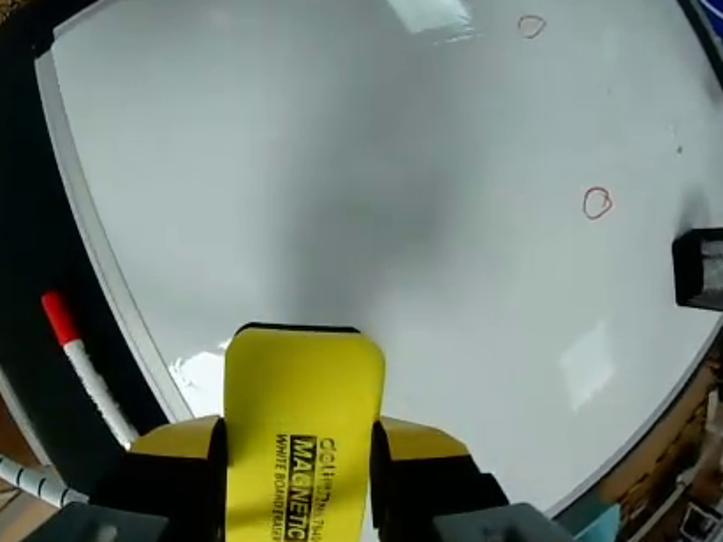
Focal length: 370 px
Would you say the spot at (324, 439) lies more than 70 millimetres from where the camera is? Yes.
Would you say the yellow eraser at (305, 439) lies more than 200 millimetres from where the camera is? No.
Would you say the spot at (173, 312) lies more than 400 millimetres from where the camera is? No.
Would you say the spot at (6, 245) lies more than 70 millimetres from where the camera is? Yes.
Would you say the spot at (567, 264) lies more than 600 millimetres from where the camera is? No.
